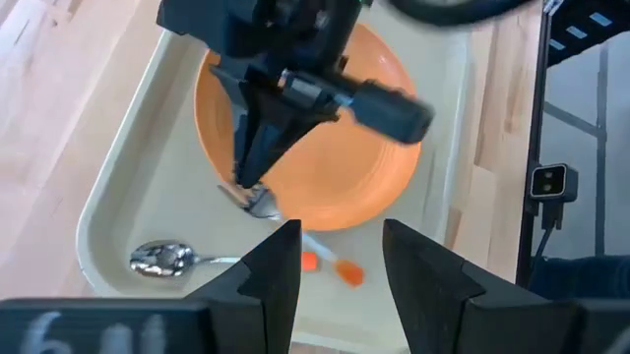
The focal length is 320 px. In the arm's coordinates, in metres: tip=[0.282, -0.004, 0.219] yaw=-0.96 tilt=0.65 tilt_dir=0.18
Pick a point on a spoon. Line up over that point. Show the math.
Spoon: pixel (162, 259)
Where the gripper would land: (260, 248)
Gap right in the picture ≈ -0.089 m
Gap up in the picture ≈ -0.010 m
Picture right, in the arm's axes = (cos(yaw), sin(yaw)) = (cos(-0.96), sin(-0.96)) = (0.574, -0.819)
Picture up, in the arm's axes = (-sin(yaw), cos(yaw)) = (0.819, 0.574)
Move = gap right · picture right + gap up · picture up = -0.089 · (0.574, -0.819) + (-0.010) · (0.819, 0.574) = (-0.059, 0.067) m
Target = tip + move = (0.282, -0.004) + (-0.059, 0.067) = (0.223, 0.063) m
Distance to move = √((-0.059)² + 0.067²) = 0.089 m
Lined up to begin with (within 0.02 m)? 0.089 ≥ 0.02, so no
